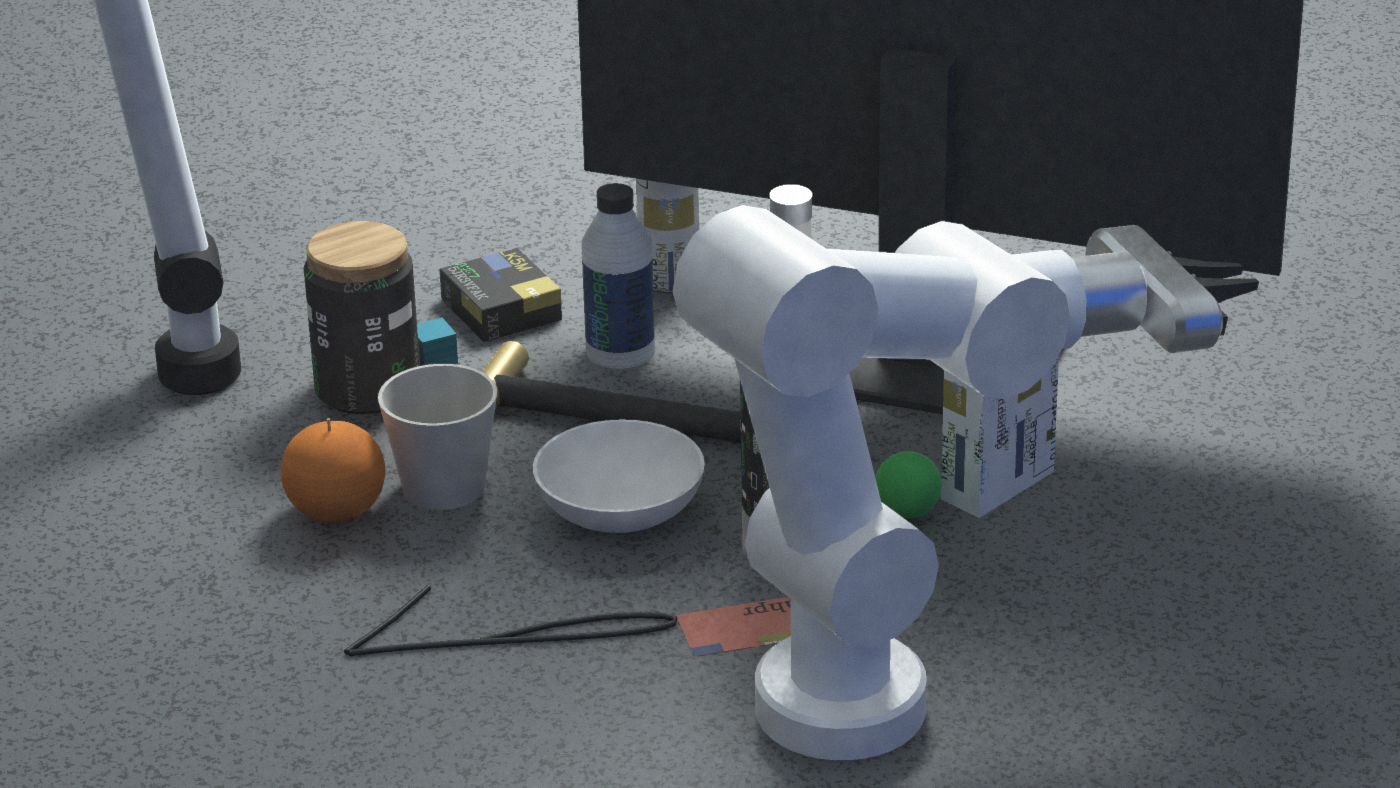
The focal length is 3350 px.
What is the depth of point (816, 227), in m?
2.977
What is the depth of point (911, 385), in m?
2.723
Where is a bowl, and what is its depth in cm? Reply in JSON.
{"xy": [618, 474], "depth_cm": 262.3}
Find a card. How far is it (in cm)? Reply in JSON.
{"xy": [737, 626], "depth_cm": 245.4}
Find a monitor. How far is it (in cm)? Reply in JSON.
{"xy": [961, 119], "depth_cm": 265.3}
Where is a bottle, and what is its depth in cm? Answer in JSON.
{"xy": [618, 282], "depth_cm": 273.2}
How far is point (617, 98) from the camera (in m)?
2.753
